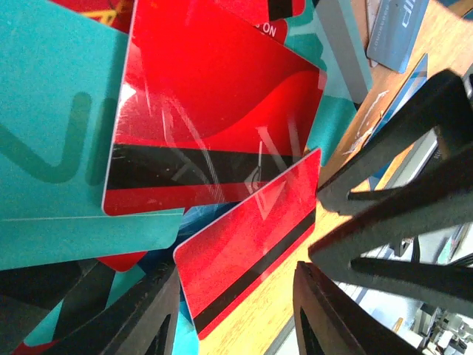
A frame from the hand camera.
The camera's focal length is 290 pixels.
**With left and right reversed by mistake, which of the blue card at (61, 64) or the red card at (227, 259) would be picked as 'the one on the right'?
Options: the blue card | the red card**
the blue card

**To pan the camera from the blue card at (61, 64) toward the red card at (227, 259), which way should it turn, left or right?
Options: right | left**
right

